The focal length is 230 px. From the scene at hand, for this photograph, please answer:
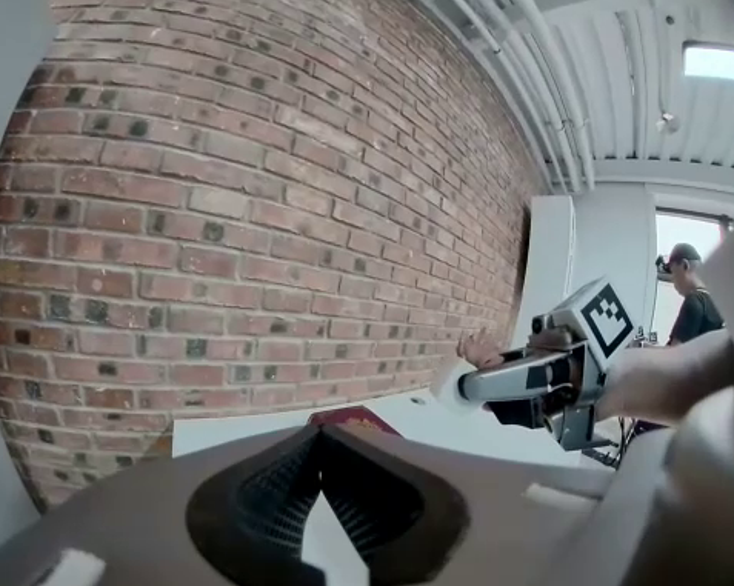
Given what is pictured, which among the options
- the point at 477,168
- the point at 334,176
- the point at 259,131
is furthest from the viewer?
the point at 477,168

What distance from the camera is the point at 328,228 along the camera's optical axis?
0.543 m

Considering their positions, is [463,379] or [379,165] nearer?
[463,379]

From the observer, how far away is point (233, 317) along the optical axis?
16.56 inches

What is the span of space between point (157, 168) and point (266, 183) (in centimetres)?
21.6

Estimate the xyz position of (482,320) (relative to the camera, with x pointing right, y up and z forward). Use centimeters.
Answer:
(61.6, -13.8, 120.1)

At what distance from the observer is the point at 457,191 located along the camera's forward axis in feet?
2.956

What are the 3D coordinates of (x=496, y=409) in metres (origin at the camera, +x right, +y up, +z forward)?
(0.154, -0.130, 0.239)

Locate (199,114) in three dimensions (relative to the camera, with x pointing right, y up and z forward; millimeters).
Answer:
(-306, 363, 323)

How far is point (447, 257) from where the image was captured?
89.0cm

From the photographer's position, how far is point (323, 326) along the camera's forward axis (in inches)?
22.35

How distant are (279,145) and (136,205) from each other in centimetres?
31.3

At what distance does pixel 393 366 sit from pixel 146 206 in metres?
0.789

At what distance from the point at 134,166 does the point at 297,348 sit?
0.513 meters

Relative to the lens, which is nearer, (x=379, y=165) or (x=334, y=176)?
(x=334, y=176)

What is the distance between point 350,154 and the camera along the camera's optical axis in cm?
55.9

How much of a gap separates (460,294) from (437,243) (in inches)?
11.14

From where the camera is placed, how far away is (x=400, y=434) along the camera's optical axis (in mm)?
552

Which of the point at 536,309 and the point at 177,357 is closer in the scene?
the point at 177,357

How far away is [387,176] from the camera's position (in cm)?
64.7

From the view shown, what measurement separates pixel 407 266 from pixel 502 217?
887 millimetres

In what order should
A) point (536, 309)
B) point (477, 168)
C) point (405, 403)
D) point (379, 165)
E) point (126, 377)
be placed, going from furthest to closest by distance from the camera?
point (536, 309), point (477, 168), point (405, 403), point (379, 165), point (126, 377)

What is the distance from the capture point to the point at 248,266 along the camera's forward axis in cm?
43.1
